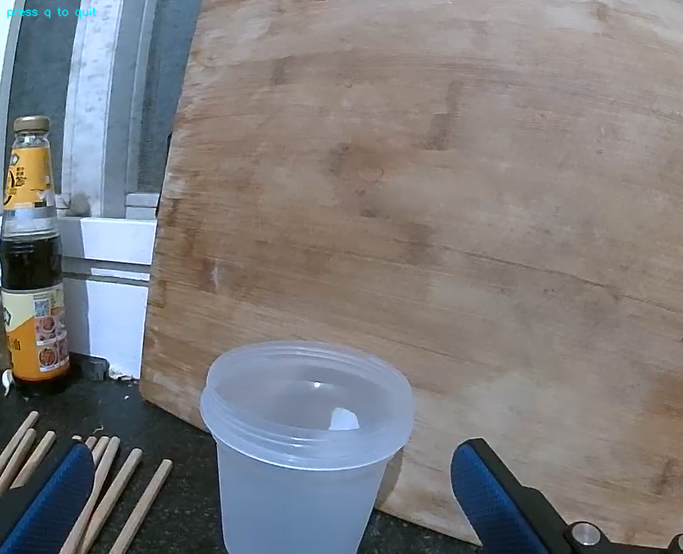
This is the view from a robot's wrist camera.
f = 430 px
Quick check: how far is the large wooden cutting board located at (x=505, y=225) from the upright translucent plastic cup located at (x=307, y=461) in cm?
~15.2 cm
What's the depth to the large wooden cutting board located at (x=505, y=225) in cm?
It's roughly 21.3 cm from the lens.
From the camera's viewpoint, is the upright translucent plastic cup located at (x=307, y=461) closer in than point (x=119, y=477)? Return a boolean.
True
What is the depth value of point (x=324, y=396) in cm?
Depth: 22.1 cm.
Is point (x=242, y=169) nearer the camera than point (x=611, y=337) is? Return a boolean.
False
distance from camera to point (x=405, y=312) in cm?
Roughly 23.5 cm from the viewpoint.
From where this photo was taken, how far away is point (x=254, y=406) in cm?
It's about 20.2 cm away.
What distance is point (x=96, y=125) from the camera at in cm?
I'd say 35.0 cm.
